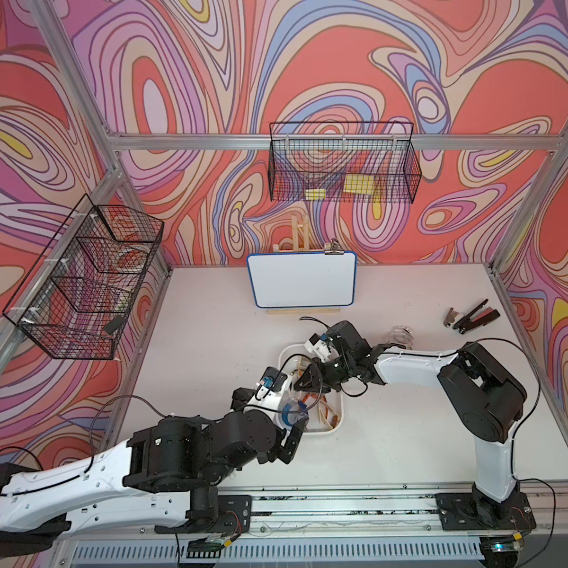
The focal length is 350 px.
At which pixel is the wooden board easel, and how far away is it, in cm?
(298, 234), 90.6 cm
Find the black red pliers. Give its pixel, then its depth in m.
(463, 323), 1.045 m
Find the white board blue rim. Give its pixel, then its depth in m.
(277, 280), 0.988 m
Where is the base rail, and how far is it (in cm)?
(392, 527), 74.2 cm
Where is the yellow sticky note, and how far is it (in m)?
(363, 184), 0.913 m
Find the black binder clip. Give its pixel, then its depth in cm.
(334, 250), 90.8 cm
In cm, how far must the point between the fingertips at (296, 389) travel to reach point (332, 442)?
15.5
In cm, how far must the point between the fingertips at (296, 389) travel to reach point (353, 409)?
16.7
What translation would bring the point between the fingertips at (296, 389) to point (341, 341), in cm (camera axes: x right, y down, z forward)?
10.7, -13.5, -12.2
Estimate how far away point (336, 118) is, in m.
0.901
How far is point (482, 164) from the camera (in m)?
0.988
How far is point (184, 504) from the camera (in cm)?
62.8
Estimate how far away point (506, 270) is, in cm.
121.7
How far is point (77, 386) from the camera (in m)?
0.823
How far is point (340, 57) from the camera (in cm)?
79.1
